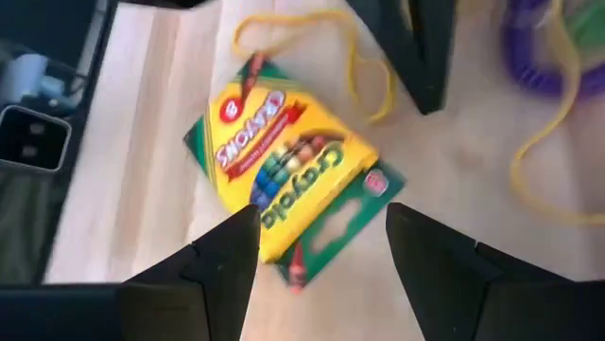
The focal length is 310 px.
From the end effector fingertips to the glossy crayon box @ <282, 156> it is 5.0 centimeters.
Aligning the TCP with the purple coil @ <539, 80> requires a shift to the right.
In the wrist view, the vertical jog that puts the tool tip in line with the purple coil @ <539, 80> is 4.7 centimeters up.
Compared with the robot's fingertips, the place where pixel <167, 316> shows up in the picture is lower.
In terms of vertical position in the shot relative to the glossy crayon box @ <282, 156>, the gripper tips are further down.
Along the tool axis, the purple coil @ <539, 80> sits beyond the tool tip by 2.2 centimeters.
